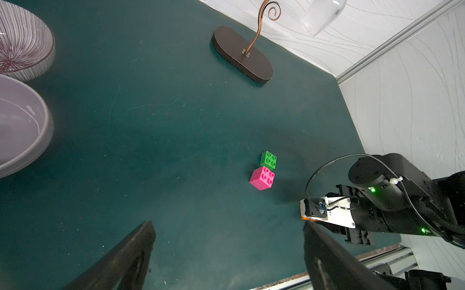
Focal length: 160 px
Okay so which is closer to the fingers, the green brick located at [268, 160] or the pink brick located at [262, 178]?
The pink brick
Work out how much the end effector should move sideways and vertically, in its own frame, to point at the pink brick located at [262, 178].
Right: 6.5 cm / down: 12.5 cm
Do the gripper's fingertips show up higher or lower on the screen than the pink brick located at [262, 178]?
Lower
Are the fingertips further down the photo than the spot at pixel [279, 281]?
No
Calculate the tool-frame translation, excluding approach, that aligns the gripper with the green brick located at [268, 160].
Right: 8.8 cm / down: 12.1 cm
